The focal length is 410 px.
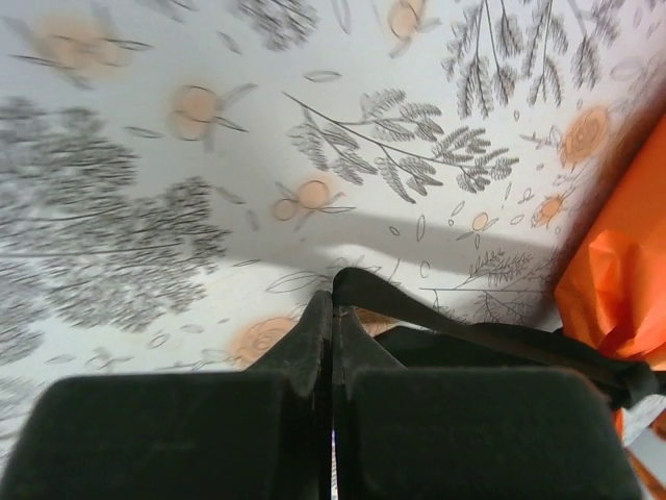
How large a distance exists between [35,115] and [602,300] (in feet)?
0.827

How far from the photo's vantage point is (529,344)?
9.48 inches

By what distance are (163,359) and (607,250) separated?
8.55 inches

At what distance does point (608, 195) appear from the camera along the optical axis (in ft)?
0.747

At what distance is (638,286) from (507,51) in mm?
138

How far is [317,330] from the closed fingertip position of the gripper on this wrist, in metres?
0.043

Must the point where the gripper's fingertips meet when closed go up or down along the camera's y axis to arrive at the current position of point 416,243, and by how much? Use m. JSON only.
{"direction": "up", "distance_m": 0.022}

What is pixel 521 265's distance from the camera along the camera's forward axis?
22.6 cm

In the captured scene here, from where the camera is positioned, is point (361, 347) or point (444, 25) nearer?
point (361, 347)

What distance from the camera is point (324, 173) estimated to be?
13.8cm

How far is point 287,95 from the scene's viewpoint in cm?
11.9

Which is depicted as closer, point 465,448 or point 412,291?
point 465,448

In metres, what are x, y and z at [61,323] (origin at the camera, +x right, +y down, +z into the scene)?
(-0.083, 0.022, 0.125)

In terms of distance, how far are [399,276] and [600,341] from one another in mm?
132

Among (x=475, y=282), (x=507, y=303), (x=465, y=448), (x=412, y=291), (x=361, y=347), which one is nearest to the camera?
(x=465, y=448)

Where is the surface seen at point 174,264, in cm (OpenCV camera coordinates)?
(-5.0, 0.4, 13.1)

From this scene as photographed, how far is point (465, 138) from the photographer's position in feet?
0.518

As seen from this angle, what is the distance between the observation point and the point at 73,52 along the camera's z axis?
0.092 meters

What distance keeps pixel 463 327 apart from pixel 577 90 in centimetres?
12.2

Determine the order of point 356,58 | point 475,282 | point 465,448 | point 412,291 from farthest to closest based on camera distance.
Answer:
point 475,282 → point 412,291 → point 356,58 → point 465,448

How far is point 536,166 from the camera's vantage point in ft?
0.610

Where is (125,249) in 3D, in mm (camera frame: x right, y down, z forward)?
(-61, 0, 122)

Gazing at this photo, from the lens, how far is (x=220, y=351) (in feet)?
0.526

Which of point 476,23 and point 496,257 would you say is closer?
point 476,23

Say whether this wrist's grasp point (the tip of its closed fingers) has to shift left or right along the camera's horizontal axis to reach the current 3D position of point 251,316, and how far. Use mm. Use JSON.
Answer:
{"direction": "left", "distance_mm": 31}

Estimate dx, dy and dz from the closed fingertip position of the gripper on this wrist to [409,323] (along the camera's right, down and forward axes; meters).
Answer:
(0.038, 0.017, 0.052)
